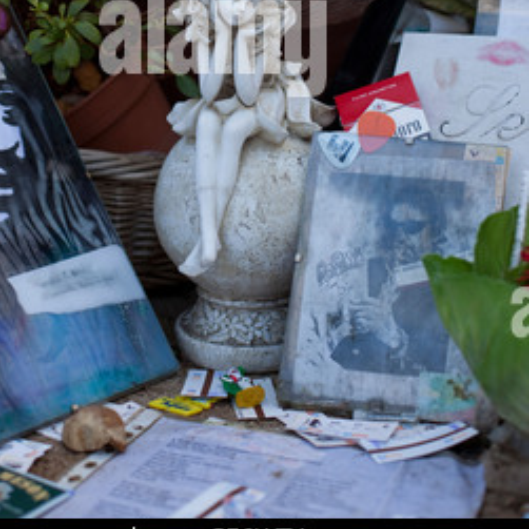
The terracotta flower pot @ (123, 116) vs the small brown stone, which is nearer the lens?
The small brown stone is closer.
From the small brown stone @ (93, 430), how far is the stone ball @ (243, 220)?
~16.8 centimeters
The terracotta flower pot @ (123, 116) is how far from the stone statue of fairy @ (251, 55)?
approx 17.6 centimeters
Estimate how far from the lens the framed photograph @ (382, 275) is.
Roughly 102.3 centimeters.
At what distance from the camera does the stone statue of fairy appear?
105.2 centimeters or so.
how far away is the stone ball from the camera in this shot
Somewhere near 104.2 centimeters.
